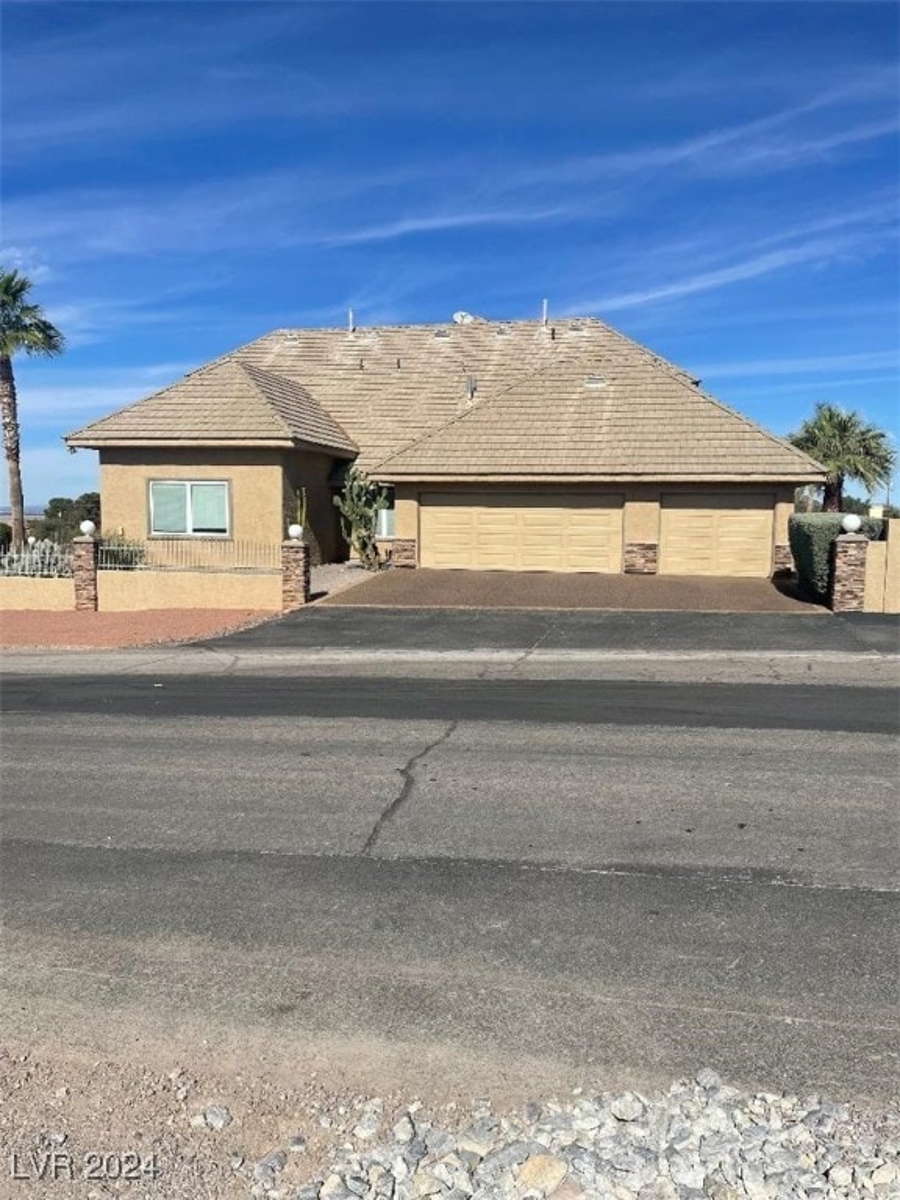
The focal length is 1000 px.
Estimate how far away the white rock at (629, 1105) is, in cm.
354.7
